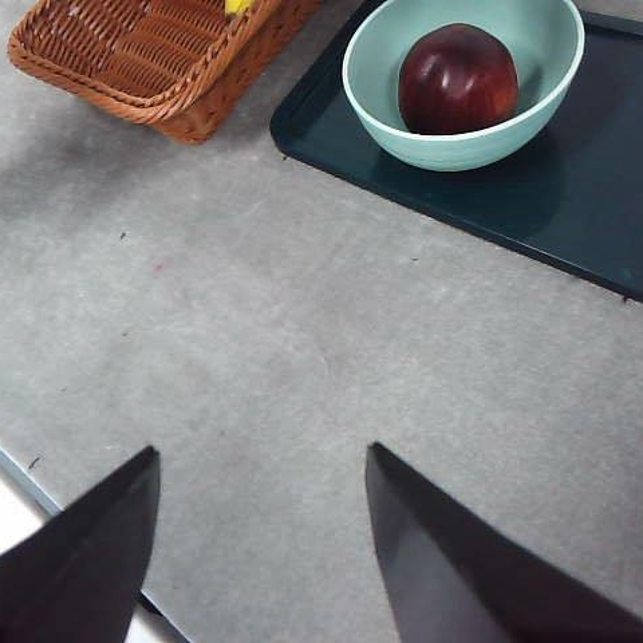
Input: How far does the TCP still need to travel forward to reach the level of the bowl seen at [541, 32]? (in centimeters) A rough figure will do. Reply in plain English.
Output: Only counting the approach direction, the bowl seen at [541, 32] is forward of the fingertip plane by 25 cm.
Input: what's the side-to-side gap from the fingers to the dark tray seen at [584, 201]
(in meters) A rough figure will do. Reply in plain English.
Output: Taken left-right from the claw, the dark tray seen at [584, 201] is located 0.17 m to the right.
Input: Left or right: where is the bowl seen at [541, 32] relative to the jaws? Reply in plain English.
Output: To grasp the bowl seen at [541, 32], the jaws have to slide right.
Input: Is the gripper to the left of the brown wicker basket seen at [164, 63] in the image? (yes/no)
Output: No.
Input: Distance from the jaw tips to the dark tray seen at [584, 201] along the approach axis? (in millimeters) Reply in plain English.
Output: Along the tool axis, the dark tray seen at [584, 201] sits beyond the tool tip by 214 mm.
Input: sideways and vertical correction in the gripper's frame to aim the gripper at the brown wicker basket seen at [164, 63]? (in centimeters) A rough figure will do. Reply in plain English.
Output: To center the brown wicker basket seen at [164, 63] on the tool axis, the gripper moves 7 cm to the left and 9 cm up.
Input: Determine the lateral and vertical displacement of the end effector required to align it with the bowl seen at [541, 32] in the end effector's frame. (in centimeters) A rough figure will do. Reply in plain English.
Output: To line the gripper up with the bowl seen at [541, 32] in its own frame, it should move 15 cm to the right and 10 cm up.
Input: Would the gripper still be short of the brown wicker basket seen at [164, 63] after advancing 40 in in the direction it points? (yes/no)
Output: No.
